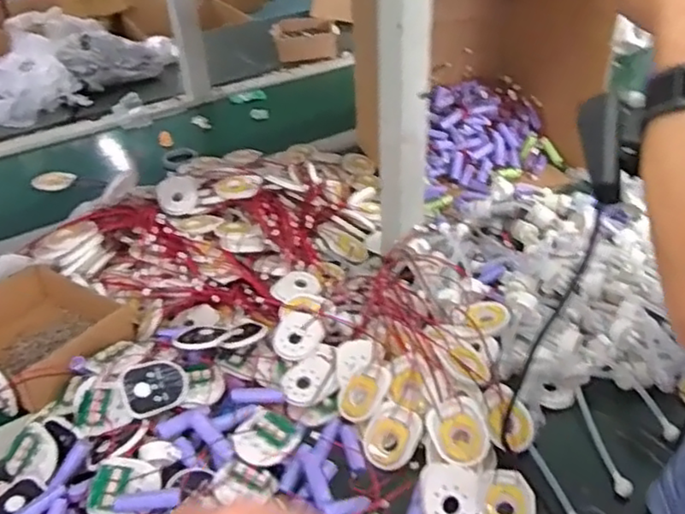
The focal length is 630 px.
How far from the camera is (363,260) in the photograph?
82.0 centimetres

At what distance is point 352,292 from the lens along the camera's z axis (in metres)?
0.729

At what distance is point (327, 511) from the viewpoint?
1.680 ft

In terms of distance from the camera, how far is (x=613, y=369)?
0.604 m

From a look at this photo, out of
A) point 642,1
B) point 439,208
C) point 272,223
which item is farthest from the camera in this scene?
point 439,208

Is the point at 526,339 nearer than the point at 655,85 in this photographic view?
No

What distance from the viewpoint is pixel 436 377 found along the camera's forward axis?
58.5cm

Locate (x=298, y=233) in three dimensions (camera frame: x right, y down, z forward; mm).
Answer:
(-53, -28, 782)

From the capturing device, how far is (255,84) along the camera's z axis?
1340 mm

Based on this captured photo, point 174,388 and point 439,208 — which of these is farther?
point 439,208

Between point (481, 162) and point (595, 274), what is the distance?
15.20 inches

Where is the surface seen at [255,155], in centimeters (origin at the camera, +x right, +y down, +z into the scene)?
(-14.0, -16.7, 104.9)

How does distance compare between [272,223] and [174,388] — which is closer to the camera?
[174,388]

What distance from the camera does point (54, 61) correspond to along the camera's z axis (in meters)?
1.285

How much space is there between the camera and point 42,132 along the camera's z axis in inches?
48.35

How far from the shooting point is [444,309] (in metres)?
0.665

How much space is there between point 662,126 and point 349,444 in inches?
15.24

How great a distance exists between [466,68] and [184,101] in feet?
1.905

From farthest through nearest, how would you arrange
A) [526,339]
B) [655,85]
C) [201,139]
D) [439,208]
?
[201,139] → [439,208] → [526,339] → [655,85]

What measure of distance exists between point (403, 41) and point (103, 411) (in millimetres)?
463

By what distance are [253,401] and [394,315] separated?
0.540 feet

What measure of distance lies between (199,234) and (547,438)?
0.457 m

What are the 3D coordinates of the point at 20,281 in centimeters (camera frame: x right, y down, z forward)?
(-37.8, 2.9, 77.8)
